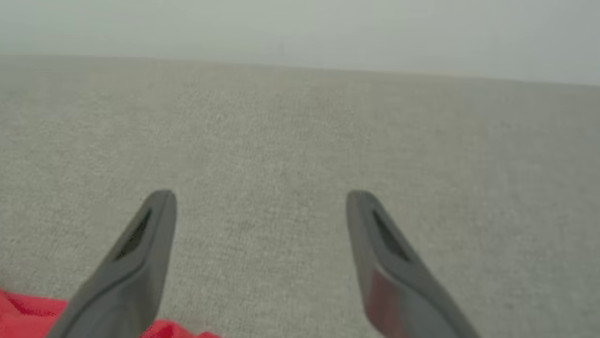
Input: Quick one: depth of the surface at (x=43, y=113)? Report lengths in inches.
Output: 14.3 inches
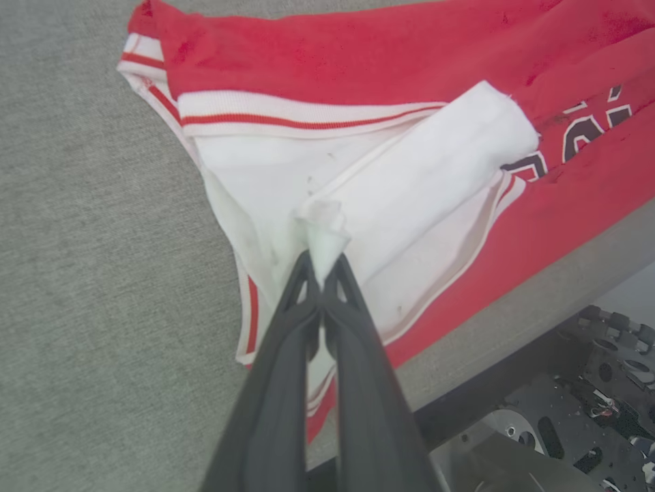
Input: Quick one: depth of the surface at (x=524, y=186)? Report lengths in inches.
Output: 7.3 inches
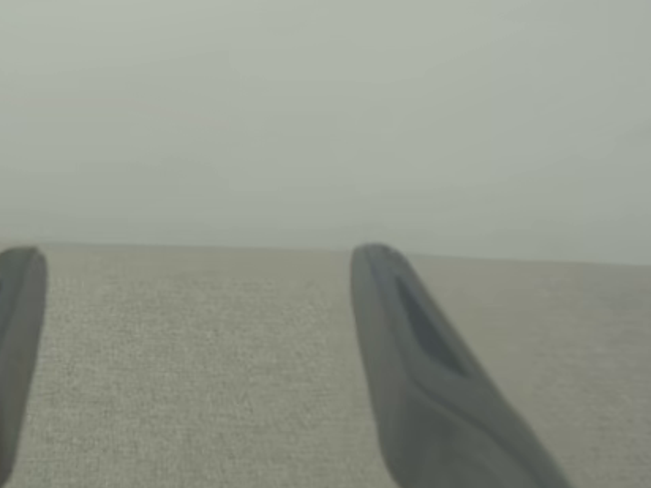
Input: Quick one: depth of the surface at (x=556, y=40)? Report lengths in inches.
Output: 27.4 inches
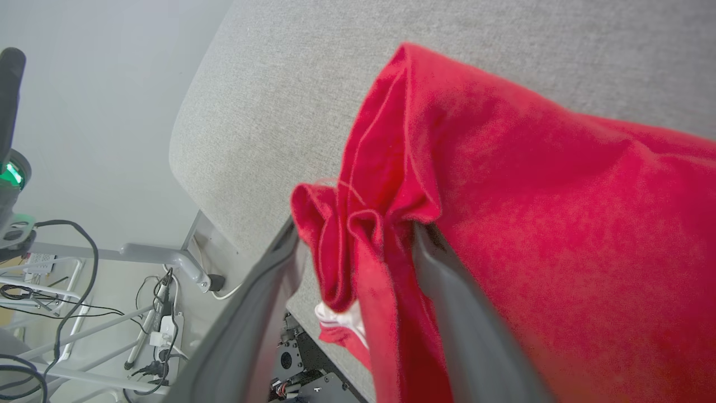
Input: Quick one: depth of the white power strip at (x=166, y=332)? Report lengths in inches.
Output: 37.4 inches
